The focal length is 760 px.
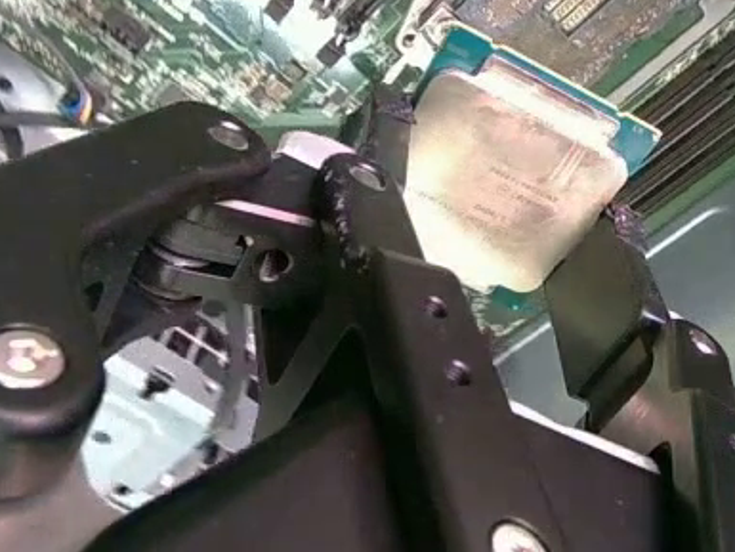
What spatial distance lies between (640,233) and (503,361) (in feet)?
0.597

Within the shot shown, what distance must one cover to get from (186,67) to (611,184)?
0.170m

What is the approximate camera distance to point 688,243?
0.875ft

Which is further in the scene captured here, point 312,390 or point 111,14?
point 111,14

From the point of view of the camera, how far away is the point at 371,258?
0.300 ft

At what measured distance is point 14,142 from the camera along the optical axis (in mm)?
272

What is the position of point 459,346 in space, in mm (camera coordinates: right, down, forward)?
(10, 8, 82)

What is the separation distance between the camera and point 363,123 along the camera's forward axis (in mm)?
132

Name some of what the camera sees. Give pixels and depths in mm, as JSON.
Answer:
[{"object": "cpu", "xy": [516, 190], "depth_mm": 143}]

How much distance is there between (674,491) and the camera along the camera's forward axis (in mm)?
87

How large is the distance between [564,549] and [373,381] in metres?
0.026

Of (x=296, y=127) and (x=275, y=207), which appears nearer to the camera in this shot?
(x=275, y=207)

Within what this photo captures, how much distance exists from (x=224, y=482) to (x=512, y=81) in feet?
0.300

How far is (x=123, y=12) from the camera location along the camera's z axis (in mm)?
250

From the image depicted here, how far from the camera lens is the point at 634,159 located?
0.137 m

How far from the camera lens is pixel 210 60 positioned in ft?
0.844

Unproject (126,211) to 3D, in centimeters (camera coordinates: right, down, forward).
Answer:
(-2.6, -0.7, 8.4)
